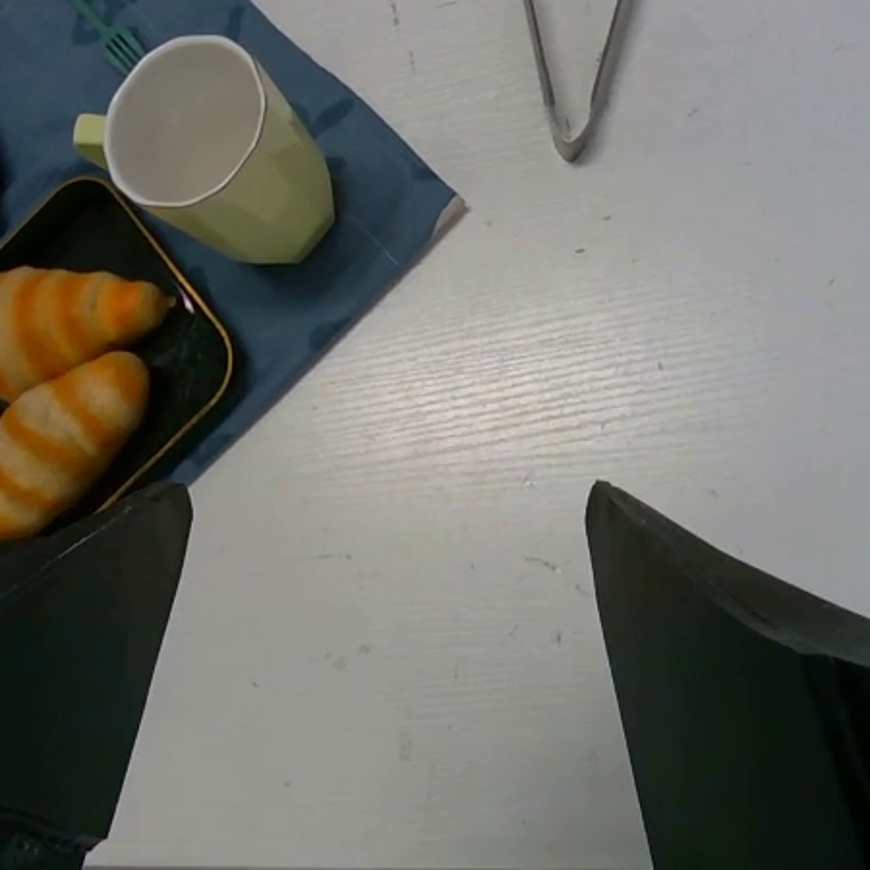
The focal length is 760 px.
Sliding the bread at (33, 323) straight sideways out of the frame, which way is the longer trip, right or left? Answer: Right.
After rotating the image 360 degrees, is the bread at (33, 323) on the right or left of the cup at (200, 140)? Answer: Left.
